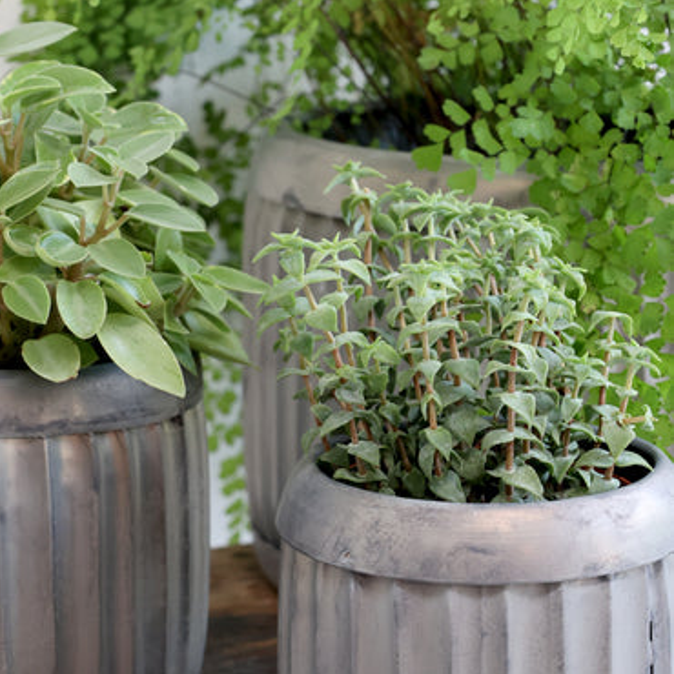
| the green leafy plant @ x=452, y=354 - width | 0.148 m |
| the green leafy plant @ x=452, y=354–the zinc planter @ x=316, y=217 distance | 0.174 m |
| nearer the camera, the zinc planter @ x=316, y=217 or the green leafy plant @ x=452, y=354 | the green leafy plant |
